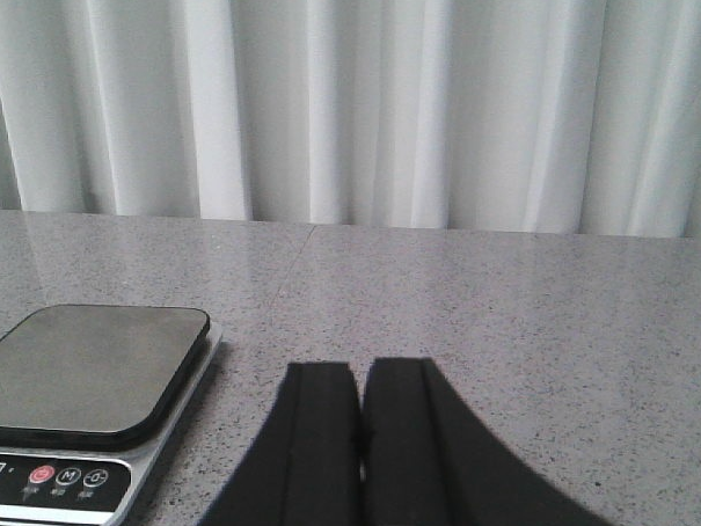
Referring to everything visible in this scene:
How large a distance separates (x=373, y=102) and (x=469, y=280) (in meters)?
0.258

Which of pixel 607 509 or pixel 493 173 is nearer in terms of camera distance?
pixel 607 509

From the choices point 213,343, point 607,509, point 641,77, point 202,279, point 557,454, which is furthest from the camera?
point 641,77

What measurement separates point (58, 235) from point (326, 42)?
15.33 inches

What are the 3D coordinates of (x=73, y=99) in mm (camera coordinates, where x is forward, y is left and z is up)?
(736, 357, 212)

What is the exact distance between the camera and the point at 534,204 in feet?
2.294

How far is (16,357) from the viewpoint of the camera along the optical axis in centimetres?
37.8

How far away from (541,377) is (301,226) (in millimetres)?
380

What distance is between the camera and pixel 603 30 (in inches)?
24.77

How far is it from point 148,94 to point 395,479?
0.724 m

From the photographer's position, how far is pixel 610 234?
0.705m

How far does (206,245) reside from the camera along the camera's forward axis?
659 millimetres

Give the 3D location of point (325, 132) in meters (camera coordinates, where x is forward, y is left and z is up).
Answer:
(0.688, 0.031, 0.158)

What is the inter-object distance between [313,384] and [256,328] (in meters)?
0.393

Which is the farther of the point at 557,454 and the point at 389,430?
the point at 557,454

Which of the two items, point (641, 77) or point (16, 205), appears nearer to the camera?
point (641, 77)

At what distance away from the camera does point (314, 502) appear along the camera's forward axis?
72 millimetres

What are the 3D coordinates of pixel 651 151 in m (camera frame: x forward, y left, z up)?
(0.655, -0.343, 0.128)

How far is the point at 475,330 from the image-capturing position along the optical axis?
1.580ft

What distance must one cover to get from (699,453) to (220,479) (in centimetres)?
28.5

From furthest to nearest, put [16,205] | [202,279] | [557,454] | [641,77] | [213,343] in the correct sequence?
1. [16,205]
2. [641,77]
3. [202,279]
4. [213,343]
5. [557,454]

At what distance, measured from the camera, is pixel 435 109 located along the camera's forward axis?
66.2 centimetres

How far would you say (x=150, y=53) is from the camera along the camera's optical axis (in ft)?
2.277
